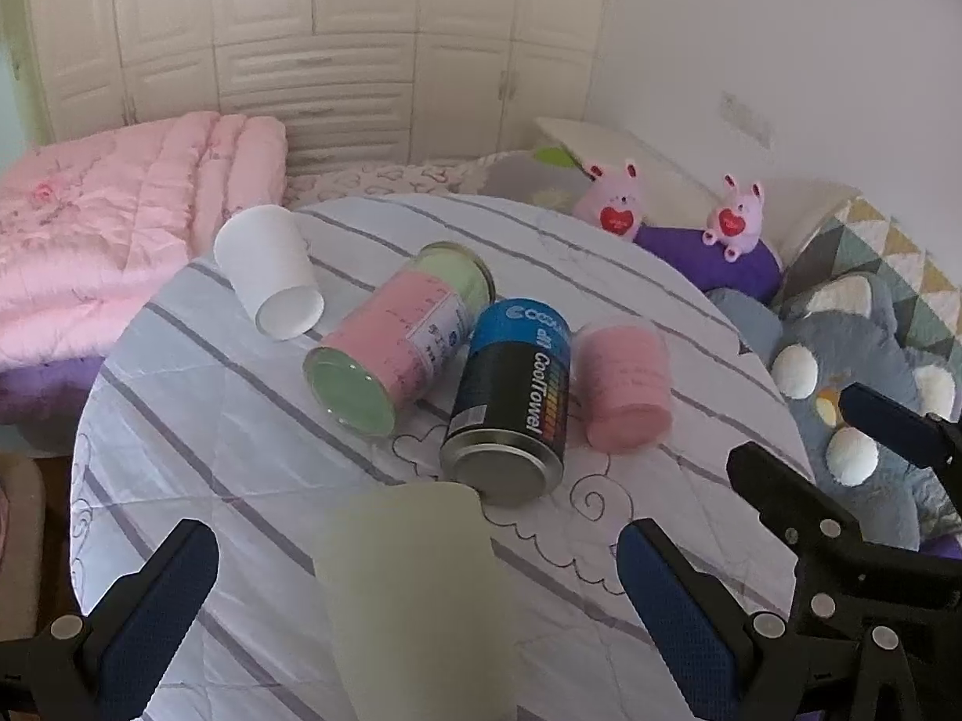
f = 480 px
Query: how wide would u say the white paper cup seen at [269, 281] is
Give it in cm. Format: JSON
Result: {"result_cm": 5.8}
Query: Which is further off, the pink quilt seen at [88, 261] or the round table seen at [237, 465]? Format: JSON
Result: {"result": "pink quilt"}
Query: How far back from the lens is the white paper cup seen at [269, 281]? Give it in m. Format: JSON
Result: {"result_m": 0.307}
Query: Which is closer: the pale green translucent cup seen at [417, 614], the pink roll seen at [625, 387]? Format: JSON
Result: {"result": "pale green translucent cup"}
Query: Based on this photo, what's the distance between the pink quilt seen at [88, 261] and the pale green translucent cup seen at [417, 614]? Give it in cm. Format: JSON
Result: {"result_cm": 83.3}
